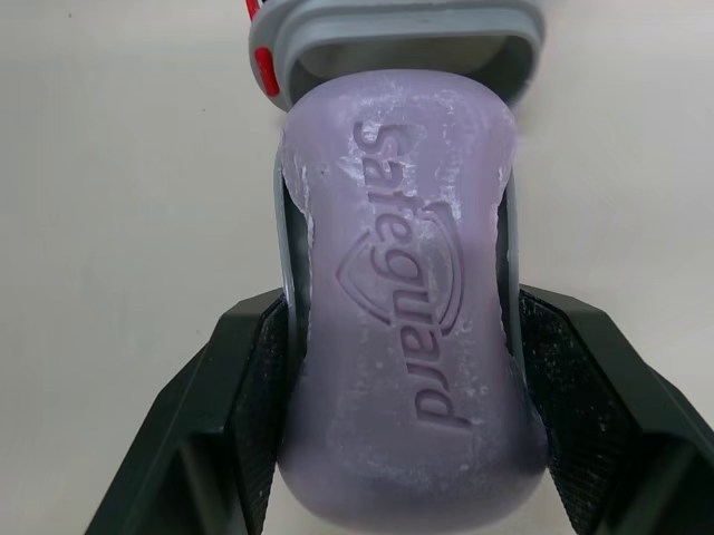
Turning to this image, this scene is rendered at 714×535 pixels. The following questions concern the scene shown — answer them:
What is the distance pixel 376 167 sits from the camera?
7.8 cm

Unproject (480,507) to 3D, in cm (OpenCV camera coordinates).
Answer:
(2.0, 3.9, 7.1)

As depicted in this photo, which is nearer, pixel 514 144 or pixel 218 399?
pixel 218 399

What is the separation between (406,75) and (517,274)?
46 mm

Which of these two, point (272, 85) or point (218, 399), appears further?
point (272, 85)

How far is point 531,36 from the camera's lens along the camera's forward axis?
0.285ft

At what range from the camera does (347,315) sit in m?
0.072

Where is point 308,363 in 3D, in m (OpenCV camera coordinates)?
(-0.009, 0.017, 0.078)

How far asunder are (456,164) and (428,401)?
4.1cm

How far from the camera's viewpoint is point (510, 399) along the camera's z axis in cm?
7.3

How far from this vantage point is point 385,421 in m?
0.070

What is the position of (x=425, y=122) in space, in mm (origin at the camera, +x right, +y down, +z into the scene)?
(12, -27, 79)

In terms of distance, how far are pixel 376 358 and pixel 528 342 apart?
0.110 feet

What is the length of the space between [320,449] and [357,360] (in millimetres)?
16

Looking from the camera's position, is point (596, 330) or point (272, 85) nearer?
point (596, 330)

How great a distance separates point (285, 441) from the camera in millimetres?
77

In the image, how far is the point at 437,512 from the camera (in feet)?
0.231

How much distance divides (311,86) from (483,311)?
0.203 feet

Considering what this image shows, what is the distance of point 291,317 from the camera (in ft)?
0.284

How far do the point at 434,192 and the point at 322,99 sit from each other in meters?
0.027

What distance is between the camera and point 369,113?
0.079m
